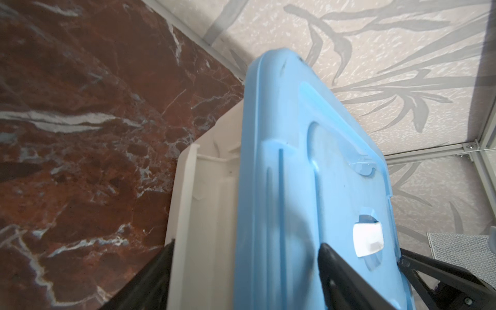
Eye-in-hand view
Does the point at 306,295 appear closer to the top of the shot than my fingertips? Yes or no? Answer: no
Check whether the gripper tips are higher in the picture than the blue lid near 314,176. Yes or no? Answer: no
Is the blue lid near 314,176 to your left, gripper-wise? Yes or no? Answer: no
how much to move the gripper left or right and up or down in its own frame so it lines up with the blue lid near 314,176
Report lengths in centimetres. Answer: right: 4.6, then up: 2.3
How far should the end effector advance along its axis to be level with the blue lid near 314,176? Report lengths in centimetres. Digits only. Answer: 3.6
